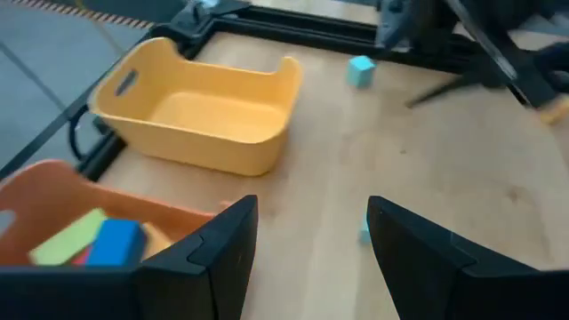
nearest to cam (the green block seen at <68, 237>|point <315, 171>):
The green block seen at <68, 237>.
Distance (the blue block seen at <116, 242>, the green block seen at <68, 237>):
2.6 inches.
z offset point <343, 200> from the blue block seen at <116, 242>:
3.8 inches.
